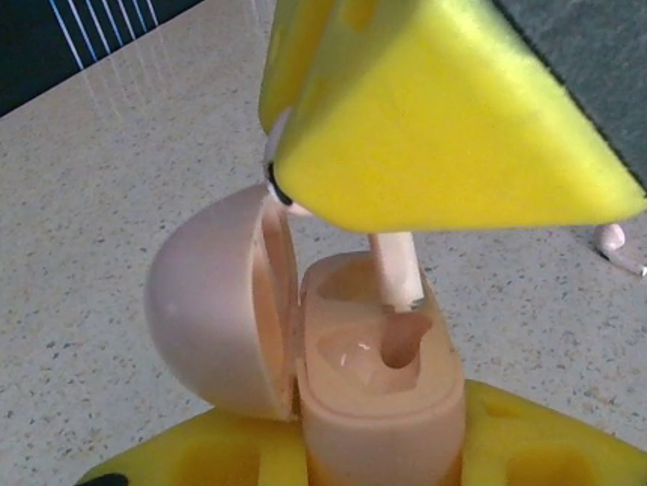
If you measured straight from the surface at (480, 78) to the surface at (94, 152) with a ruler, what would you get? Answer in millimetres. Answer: 447
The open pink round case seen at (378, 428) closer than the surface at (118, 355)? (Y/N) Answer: Y
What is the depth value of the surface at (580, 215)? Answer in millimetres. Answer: 59
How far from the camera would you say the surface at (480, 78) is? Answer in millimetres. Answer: 47
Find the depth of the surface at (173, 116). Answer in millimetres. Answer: 477
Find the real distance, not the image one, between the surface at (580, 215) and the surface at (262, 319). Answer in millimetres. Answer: 35
